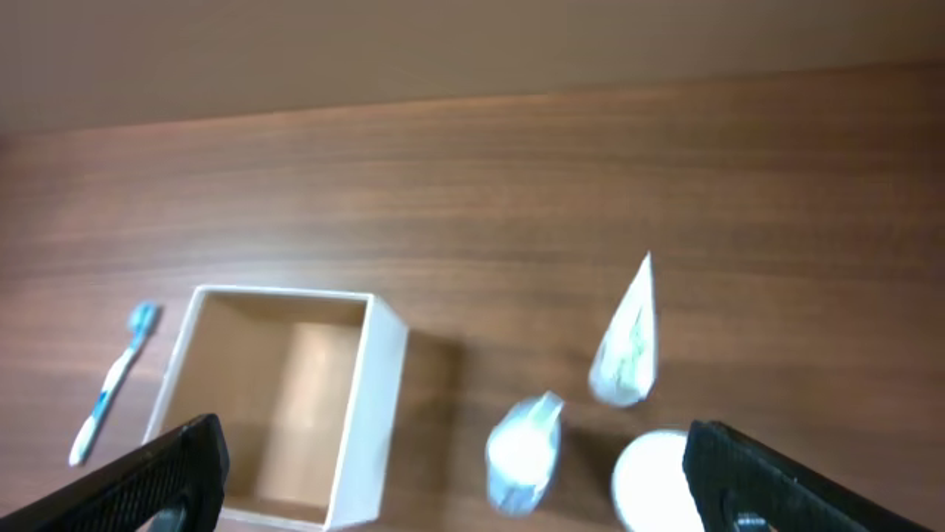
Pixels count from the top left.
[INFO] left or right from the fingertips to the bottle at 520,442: Right
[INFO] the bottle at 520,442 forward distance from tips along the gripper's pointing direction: 14.4 cm
